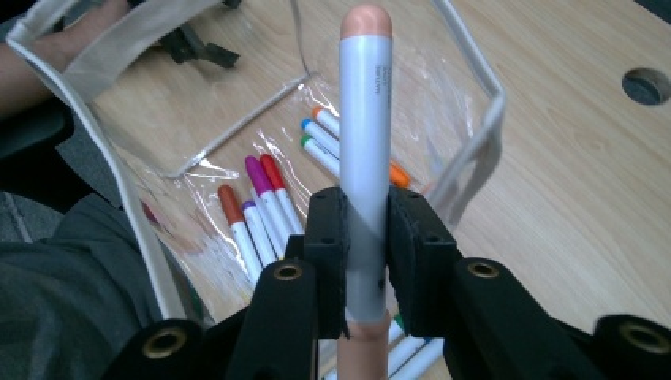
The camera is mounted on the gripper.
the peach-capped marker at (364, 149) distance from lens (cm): 10.6
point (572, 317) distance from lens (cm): 31.1
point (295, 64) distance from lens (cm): 42.2
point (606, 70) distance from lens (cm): 38.6
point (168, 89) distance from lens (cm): 42.3
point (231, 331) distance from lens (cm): 6.6
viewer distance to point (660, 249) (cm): 32.3
